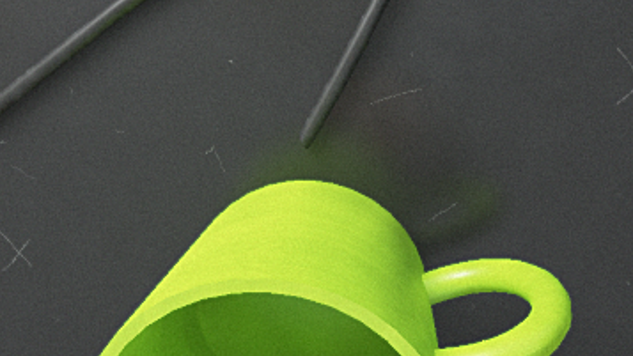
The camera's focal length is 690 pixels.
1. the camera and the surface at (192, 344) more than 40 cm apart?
Nope.
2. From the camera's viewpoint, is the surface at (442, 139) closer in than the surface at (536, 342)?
Nope.
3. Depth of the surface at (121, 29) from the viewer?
22.9 cm.
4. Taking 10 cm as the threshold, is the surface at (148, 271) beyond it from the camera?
Yep.
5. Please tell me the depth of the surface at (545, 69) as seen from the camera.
21.9 cm.
